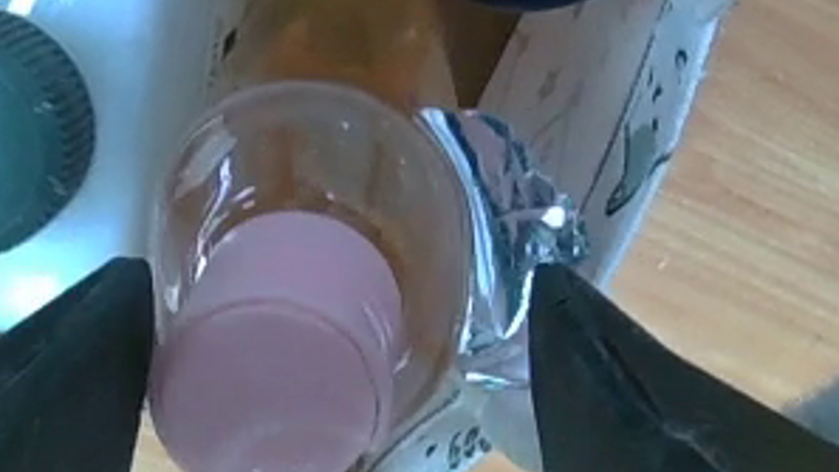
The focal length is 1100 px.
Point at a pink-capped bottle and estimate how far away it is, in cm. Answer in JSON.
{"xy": [314, 210], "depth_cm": 14.9}
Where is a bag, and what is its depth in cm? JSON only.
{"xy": [597, 80], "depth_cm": 20.4}
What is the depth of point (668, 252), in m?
0.34
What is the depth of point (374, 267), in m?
0.14
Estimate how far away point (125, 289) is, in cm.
13.6
